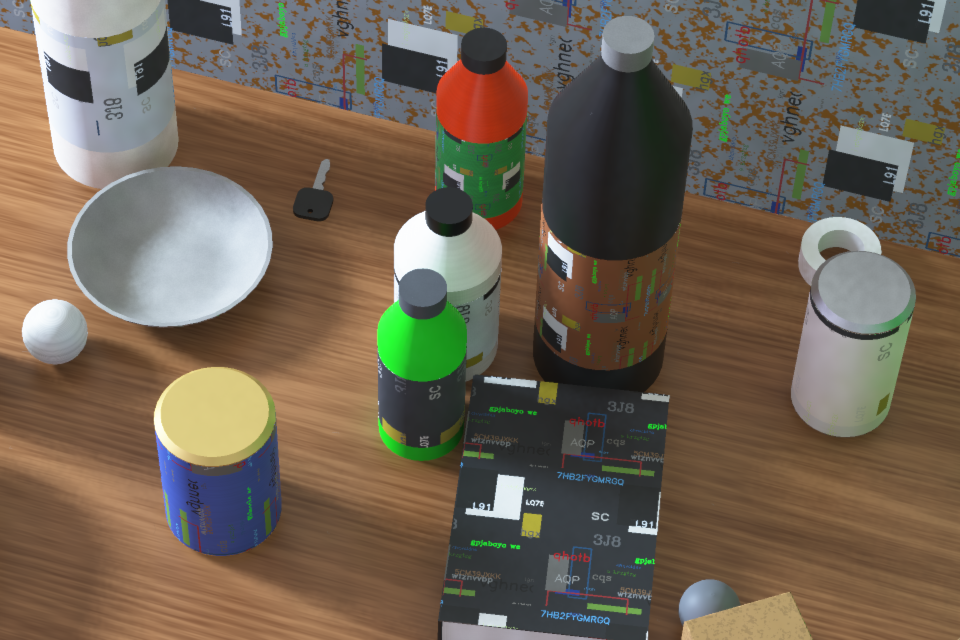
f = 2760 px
Could you estimate how far the bowl seen at (169, 246) is from the camera? approximately 1.89 m
The point at (883, 231): less than 3.6 m from camera? Answer yes or no. yes
Between the bottle seen at (611, 217) and the point at (930, 243), how much farther out is the latter? approximately 0.54 m
Between the bowl seen at (169, 246) and the bottle seen at (611, 217), what's the distance? approximately 0.37 m
